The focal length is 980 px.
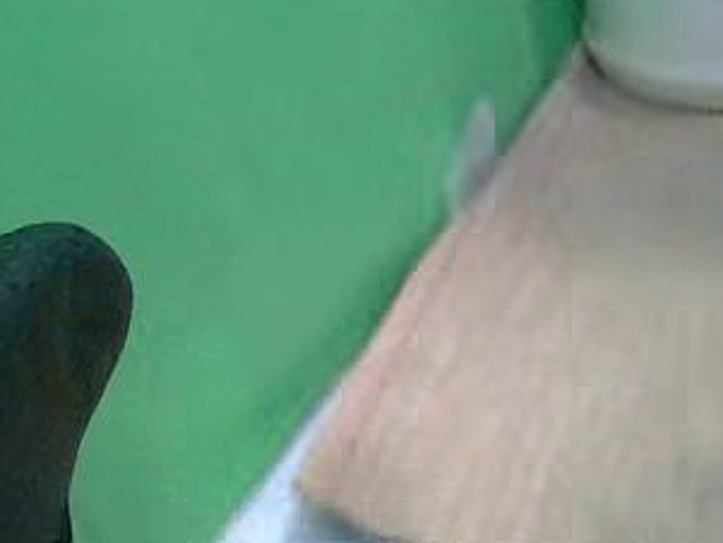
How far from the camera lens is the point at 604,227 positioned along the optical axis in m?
0.32

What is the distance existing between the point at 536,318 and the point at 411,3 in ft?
0.33

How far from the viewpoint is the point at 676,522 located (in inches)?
9.05

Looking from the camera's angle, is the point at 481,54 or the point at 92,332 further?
the point at 481,54

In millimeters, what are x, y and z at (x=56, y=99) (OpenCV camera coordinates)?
(-58, -33, 184)

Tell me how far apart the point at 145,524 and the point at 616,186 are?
0.20 metres

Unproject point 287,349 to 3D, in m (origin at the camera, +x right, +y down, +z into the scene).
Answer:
(-0.020, 0.021, 0.264)

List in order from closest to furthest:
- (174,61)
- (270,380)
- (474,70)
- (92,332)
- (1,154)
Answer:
1. (92,332)
2. (1,154)
3. (174,61)
4. (270,380)
5. (474,70)

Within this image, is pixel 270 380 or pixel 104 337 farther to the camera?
pixel 270 380

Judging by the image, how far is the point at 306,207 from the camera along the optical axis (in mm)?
262

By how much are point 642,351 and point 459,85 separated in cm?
11.1

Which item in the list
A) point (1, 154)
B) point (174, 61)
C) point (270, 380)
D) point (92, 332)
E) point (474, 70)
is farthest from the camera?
point (474, 70)

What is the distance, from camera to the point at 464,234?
32.3cm

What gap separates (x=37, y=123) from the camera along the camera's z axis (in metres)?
0.18

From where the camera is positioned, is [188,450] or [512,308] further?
[512,308]

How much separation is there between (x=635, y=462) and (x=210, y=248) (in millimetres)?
116

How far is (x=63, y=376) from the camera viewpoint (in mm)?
85

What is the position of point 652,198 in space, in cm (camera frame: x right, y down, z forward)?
(9.8, -2.5, 33.1)

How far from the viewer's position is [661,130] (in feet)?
1.19

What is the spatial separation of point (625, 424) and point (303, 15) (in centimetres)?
13.3

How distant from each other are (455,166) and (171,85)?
0.15m

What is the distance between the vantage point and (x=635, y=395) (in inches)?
10.29

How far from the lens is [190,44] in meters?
0.21
